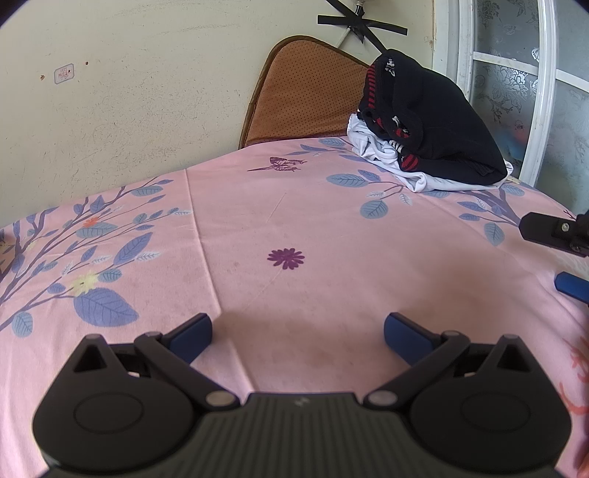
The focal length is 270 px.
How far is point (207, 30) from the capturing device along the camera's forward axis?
0.978ft

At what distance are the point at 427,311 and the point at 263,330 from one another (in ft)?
0.347

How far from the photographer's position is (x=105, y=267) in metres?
0.204

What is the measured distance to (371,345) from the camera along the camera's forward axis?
0.483 ft

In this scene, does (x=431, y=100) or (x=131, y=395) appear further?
(x=431, y=100)

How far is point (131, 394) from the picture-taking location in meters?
0.054

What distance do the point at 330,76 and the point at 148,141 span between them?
0.333 m

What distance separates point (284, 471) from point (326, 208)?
0.823 ft

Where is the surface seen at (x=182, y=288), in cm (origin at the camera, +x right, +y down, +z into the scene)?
(-8.6, 2.5, 18.4)

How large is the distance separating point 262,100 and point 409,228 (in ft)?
1.074

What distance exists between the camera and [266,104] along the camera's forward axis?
0.409m

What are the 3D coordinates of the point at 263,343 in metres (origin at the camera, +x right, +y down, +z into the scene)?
(-0.021, 0.051, 0.150)

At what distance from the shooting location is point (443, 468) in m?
0.035

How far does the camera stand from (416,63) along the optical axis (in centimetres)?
32.1

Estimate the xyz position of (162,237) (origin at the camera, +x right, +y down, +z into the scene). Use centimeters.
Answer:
(-13.4, -1.6, 24.2)

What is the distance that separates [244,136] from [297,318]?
1.222 ft

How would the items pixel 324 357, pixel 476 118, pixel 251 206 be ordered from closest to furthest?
pixel 324 357
pixel 251 206
pixel 476 118

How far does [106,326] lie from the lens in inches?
5.94

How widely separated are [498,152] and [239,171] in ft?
1.234

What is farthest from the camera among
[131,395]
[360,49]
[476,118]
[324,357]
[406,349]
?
[360,49]

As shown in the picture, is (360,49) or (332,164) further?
(360,49)

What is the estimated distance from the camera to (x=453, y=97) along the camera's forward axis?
32.2 cm
